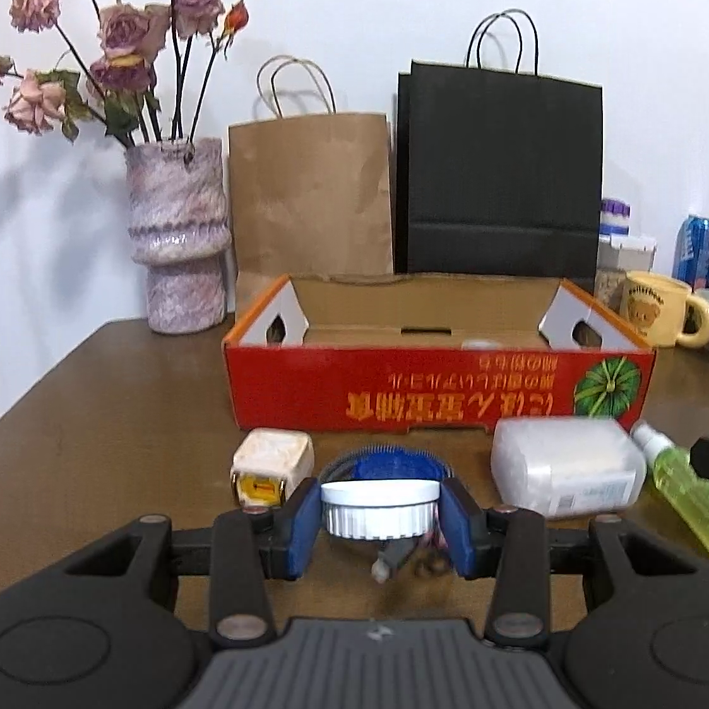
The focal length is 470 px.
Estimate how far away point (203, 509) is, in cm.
26.9
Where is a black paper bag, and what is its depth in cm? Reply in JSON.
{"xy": [502, 167], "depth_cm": 51.5}
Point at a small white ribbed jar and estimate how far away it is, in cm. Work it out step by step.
Pixel: (380, 511)
Opposite edges: (379, 479), (382, 541)
Apparent size = √((382 − 379)² + (541 − 479)²) = 62 px
True size ≈ 1.8 cm
Depth = focal length × true size ÷ apparent size = 470 × 1.8 ÷ 62 = 13.6 cm
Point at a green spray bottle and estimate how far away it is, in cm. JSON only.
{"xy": [694, 502], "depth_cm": 23.1}
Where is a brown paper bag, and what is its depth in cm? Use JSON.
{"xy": [312, 192], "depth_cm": 55.2}
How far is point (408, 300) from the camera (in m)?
0.542
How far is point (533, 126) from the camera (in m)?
0.497
